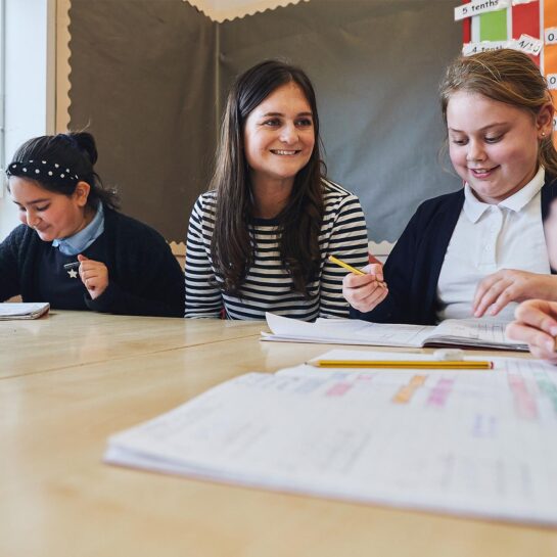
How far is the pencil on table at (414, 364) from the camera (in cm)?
56.5
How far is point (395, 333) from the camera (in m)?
0.807
